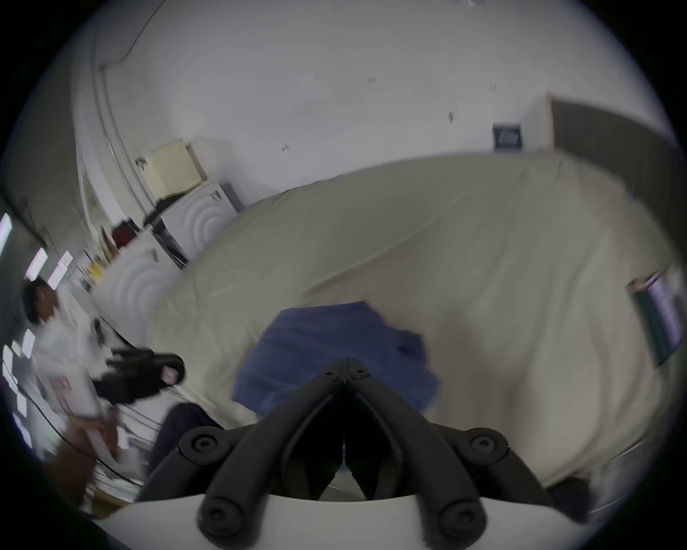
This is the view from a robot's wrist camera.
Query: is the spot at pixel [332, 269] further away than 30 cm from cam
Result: yes
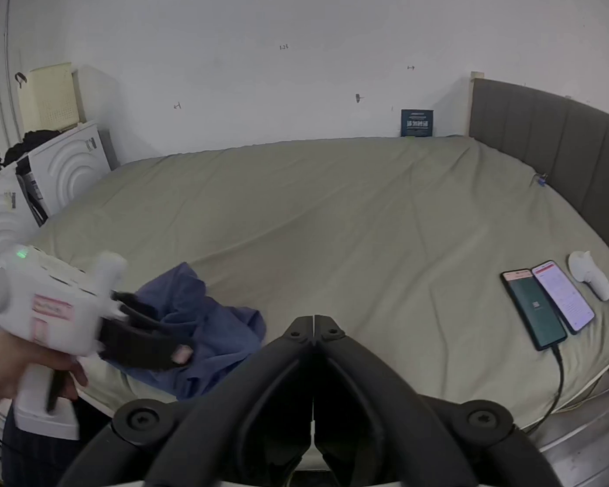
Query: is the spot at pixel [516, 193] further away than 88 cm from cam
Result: no
